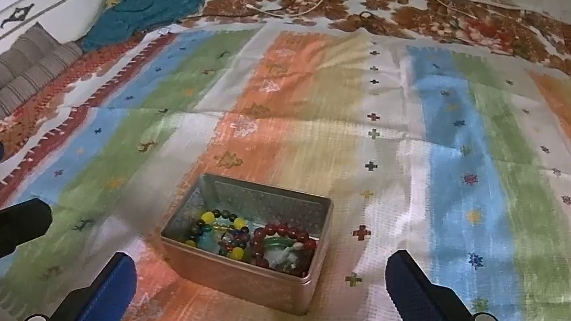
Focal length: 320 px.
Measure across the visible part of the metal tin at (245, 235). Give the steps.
Real span ≈ 11.2 cm
Edges: (230, 294), (259, 183)
Span in the image = √((259 − 230)² + (294 − 183)²) = 115 px
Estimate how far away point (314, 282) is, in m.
0.273
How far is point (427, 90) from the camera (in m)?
0.529
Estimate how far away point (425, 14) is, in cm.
78.2
